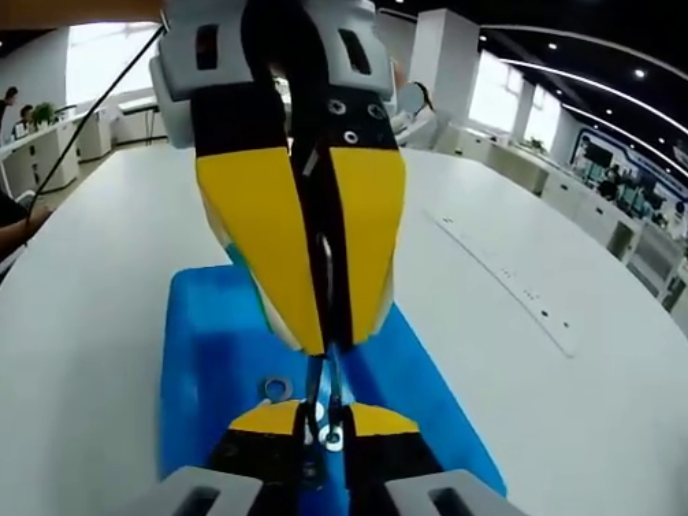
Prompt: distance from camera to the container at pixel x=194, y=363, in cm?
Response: 14.8 cm

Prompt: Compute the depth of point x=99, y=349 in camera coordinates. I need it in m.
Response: 0.140 m

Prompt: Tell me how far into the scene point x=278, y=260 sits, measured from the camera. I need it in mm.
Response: 60 mm

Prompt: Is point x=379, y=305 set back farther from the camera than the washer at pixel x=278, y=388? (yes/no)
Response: No

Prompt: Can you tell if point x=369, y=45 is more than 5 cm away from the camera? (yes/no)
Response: Yes

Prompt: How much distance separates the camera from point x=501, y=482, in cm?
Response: 7.6 cm

